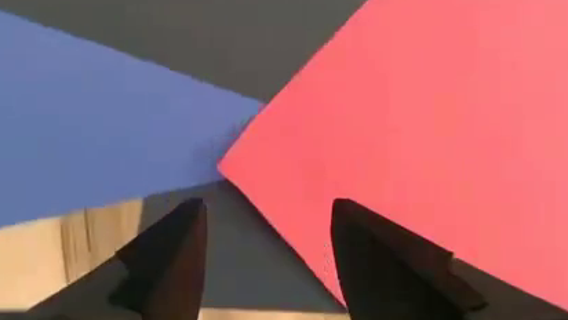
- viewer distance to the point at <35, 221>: 129 millimeters.
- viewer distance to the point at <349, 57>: 170 millimeters.
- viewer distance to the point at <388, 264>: 79 millimeters.
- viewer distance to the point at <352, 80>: 171 millimeters.
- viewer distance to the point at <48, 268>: 132 millimeters.
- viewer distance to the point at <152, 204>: 144 millimeters.
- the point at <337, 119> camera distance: 170 millimeters.
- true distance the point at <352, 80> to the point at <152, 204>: 86 millimeters.
